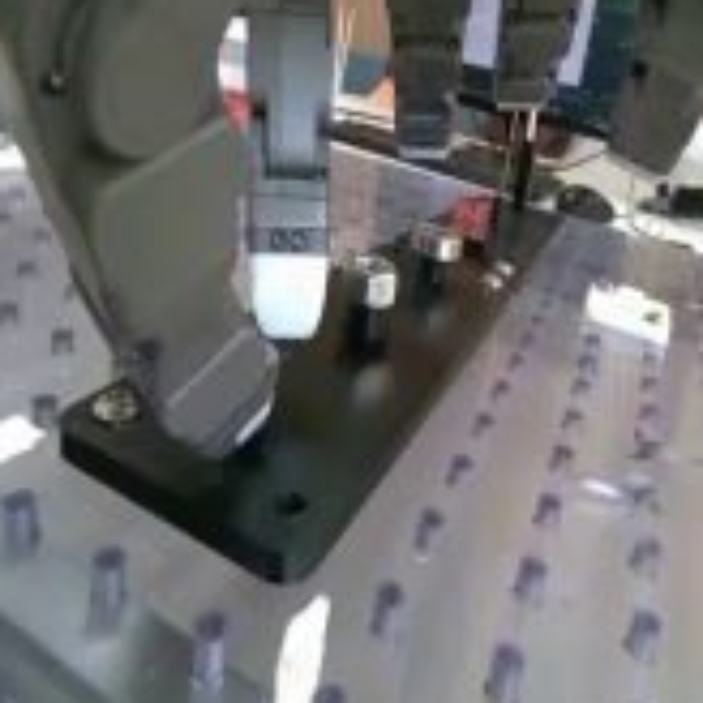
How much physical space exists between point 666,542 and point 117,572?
0.13 m

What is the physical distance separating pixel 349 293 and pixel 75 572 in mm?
108

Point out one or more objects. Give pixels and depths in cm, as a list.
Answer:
- bearing (435,242): 25.2 cm
- bar (345,443): 14.8 cm
- larger nut (370,280): 19.4 cm

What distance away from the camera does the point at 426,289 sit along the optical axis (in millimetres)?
249

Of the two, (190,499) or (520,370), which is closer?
(190,499)

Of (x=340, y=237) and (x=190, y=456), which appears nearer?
(x=190, y=456)

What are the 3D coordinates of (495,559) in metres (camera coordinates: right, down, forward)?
(0.033, 0.036, 0.133)

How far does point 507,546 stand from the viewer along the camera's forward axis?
13.7cm

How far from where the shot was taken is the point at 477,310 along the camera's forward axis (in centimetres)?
23.6

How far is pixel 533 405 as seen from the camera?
195 mm

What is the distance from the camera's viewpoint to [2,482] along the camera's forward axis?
0.13 meters

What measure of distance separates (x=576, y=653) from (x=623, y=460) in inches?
2.90

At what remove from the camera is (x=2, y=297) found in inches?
8.06

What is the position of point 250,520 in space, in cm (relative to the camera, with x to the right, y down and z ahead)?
(-2.0, 2.6, 12.2)

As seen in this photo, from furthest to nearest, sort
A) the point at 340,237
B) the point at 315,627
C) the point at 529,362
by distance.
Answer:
the point at 340,237, the point at 529,362, the point at 315,627

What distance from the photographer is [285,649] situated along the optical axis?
108 millimetres

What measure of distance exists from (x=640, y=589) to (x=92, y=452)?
12.5cm

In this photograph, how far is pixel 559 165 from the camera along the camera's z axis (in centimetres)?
124.9
